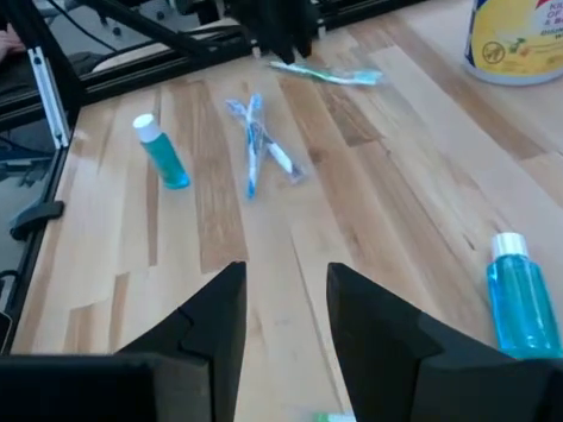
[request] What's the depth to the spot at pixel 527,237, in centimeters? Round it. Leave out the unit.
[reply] 32
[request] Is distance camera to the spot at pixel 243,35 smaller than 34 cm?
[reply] no
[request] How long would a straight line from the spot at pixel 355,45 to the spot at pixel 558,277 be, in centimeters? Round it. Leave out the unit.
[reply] 42
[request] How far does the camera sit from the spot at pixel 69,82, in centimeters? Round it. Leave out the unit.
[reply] 59
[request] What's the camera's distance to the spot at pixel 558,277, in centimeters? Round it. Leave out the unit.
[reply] 30
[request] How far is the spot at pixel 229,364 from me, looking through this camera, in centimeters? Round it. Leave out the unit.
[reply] 8
